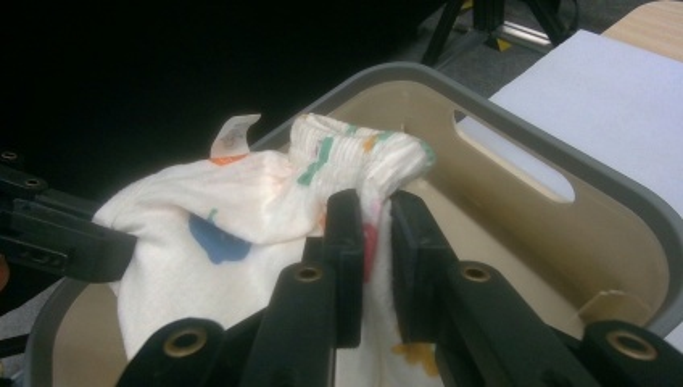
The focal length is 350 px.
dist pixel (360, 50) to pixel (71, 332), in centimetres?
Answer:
approx 121.4 centimetres
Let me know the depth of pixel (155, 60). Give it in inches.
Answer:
I'd estimate 32.0 inches.
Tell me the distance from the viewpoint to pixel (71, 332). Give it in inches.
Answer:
Depth: 7.9 inches.
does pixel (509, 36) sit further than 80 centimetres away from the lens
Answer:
yes
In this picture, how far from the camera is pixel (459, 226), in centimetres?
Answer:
24.0 centimetres, roughly.
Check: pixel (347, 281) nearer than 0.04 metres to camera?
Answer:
no
